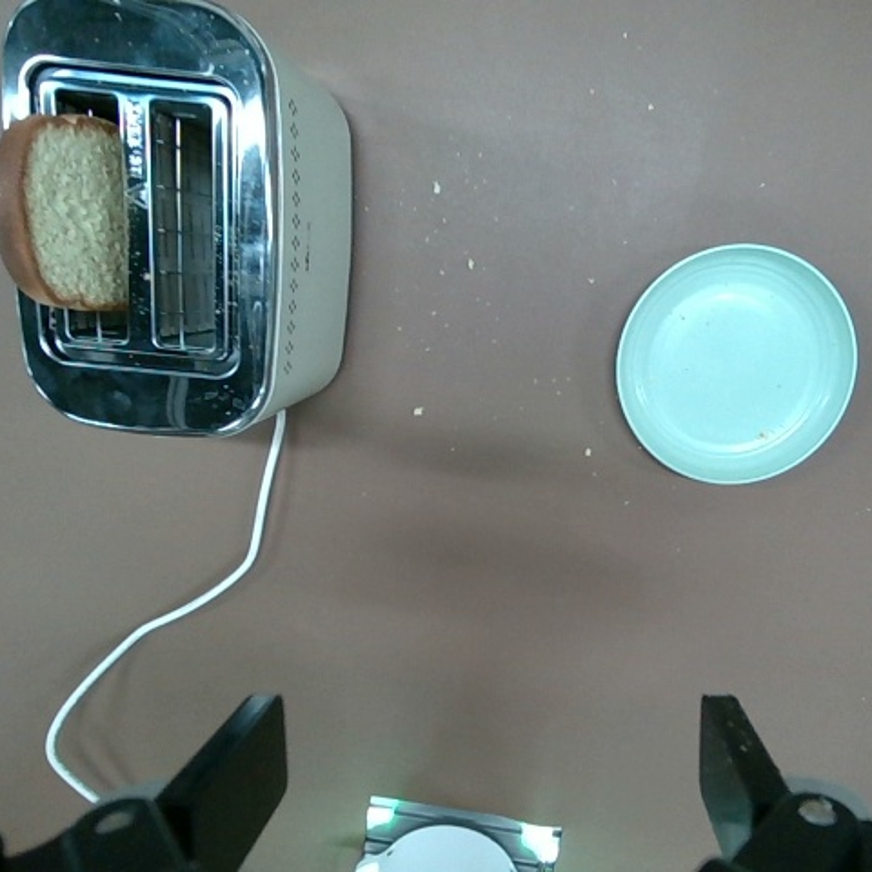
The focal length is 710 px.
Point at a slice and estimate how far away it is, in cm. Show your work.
Location: (59, 177)
Opposite edges: (60, 117), (60, 306)
Apparent size = 306 - 117 = 189 px
Actual size ≈ 9.9 cm
Depth = focal length · actual size / apparent size = 710 · 9.9 / 189 = 37.2 cm
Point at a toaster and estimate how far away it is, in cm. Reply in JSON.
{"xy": [237, 146], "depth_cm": 39.1}
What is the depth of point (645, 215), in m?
0.57
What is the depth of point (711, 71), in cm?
54.5
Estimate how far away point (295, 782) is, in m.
0.70
